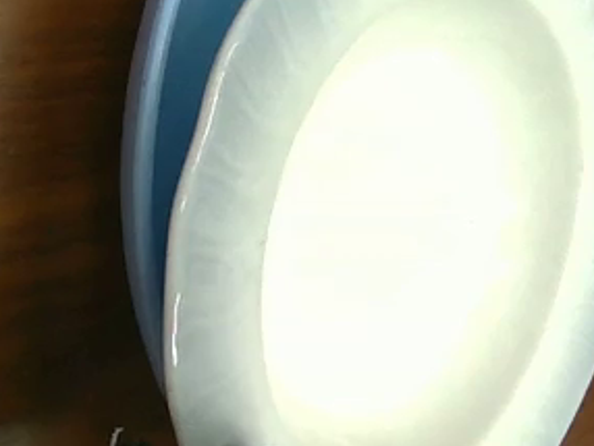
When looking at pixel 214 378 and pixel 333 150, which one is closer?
pixel 214 378

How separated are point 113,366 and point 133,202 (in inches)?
1.93

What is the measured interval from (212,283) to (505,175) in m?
0.118

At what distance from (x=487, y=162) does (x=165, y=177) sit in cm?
11.1

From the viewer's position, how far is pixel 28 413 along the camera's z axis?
6.23 inches

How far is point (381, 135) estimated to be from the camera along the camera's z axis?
199 millimetres

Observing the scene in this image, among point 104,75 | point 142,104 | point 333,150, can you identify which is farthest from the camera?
point 333,150

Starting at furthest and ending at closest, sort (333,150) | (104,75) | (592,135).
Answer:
(592,135), (333,150), (104,75)

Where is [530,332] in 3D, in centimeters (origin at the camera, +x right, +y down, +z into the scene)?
(6.8, 3.3, 24.0)

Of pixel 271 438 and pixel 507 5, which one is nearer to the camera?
pixel 271 438

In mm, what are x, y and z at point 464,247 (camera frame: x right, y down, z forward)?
(46, 7, 229)

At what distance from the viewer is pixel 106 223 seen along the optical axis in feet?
0.544

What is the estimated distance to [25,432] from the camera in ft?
0.519

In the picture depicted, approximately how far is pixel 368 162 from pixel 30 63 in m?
0.083

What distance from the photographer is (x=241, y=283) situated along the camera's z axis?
0.148 meters

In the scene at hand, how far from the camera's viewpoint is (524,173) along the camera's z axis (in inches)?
9.16

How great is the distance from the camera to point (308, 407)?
194 millimetres

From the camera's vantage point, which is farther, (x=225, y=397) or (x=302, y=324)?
(x=302, y=324)

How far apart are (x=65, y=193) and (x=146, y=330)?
3.3 cm

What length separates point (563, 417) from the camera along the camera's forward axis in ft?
0.823

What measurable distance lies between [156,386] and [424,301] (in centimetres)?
8.0

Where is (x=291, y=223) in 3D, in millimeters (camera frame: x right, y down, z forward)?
(-1, 0, 184)

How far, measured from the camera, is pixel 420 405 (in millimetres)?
223
